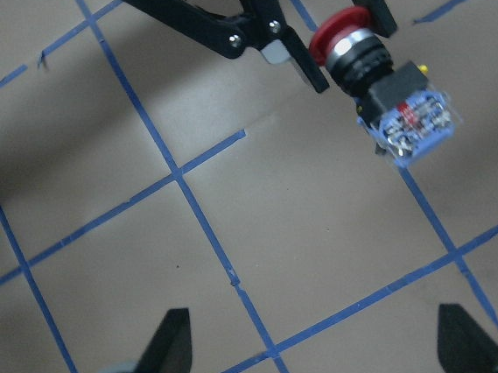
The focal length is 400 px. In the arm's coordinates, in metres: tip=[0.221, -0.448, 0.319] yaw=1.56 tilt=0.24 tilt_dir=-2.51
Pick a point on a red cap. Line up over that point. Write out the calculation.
Red cap: at (351, 19)
Where the gripper would land: (333, 244)
Gap right in the image ≈ 0.022 m
Gap up in the image ≈ 0.173 m
Image right, in the arm's axes = (cos(yaw), sin(yaw)) = (cos(1.56), sin(1.56)) = (0.011, 1.000)
Image up, in the arm's axes = (-sin(yaw), cos(yaw)) = (-1.000, 0.011)
Move = gap right × image right + gap up × image up = 0.022 × (0.011, 1.000) + 0.173 × (-1.000, 0.011) = (-0.173, 0.024) m
Goal = tip + move = (0.221, -0.448) + (-0.173, 0.024) = (0.048, -0.424) m
Distance to move = √((-0.173)² + 0.024²) = 0.175 m
Already lined up (within 0.02 m)? 0.175 ≥ 0.02, so no
